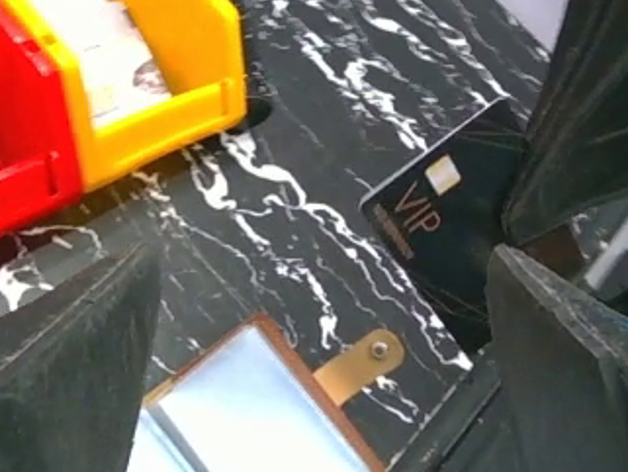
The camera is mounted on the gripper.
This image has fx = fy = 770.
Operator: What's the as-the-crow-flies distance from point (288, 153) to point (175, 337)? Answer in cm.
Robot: 16.0 centimeters
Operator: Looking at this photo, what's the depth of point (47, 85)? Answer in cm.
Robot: 34.7 centimeters
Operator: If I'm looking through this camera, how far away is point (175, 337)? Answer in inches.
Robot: 15.7 inches
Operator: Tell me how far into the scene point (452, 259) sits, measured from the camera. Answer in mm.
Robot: 241 millimeters
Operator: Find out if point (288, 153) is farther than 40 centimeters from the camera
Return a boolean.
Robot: true
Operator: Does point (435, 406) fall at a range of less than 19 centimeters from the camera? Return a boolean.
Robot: false
